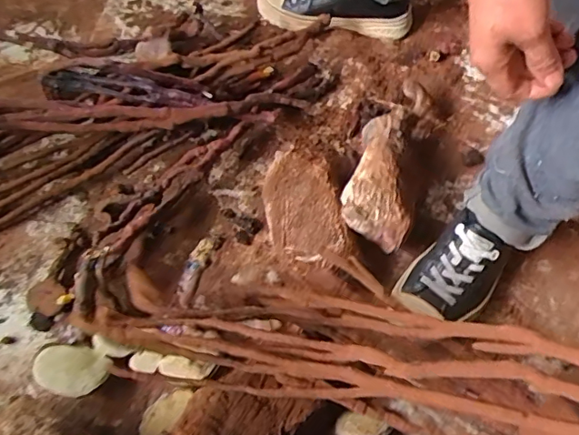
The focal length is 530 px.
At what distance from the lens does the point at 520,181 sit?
0.512 metres

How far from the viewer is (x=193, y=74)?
28.52 inches

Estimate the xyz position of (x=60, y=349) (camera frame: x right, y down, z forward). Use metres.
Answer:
(-0.242, 0.140, 0.566)

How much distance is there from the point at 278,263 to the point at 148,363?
0.190 metres

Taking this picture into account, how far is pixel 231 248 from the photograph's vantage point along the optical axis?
66.3 centimetres

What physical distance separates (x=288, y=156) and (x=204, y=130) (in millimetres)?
124

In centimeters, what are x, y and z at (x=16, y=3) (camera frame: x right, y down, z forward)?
(-41.2, -32.4, 81.2)

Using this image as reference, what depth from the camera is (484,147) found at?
736mm

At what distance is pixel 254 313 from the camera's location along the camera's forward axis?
512 mm

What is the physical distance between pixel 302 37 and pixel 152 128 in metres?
0.244

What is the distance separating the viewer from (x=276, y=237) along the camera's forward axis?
613 mm

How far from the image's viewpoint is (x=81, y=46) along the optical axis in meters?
0.686

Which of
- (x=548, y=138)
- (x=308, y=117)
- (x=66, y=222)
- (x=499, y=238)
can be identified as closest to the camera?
(x=548, y=138)

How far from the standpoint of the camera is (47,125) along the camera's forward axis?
64.4 cm

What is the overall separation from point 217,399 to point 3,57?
1.957 ft

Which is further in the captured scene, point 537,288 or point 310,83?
point 310,83

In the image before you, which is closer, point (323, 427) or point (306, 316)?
point (306, 316)

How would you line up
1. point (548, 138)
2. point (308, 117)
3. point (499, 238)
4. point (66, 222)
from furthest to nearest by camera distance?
point (308, 117)
point (66, 222)
point (499, 238)
point (548, 138)

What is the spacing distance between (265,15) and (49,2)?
1.112 ft

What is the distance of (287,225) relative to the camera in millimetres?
613

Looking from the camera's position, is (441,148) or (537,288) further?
(441,148)

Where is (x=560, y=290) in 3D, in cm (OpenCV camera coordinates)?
(33.6, 9.1, 64.8)

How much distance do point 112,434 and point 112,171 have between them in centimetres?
31.7
